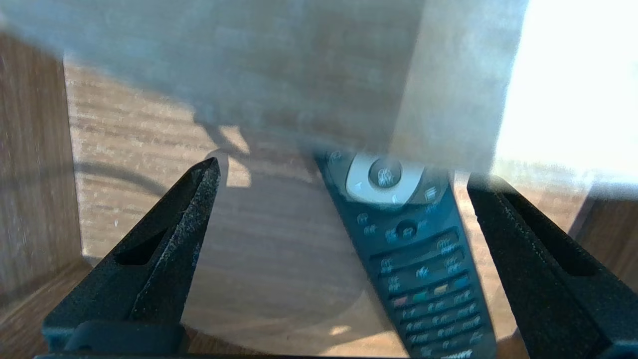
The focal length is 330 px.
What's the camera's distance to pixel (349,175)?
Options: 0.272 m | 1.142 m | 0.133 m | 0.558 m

0.133 m

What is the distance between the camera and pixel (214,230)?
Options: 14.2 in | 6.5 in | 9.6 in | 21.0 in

6.5 in

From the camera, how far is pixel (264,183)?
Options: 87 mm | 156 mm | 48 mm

156 mm

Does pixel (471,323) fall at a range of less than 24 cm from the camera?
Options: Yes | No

Yes

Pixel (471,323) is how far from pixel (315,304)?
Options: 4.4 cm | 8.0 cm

8.0 cm

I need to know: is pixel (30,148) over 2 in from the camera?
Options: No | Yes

Yes

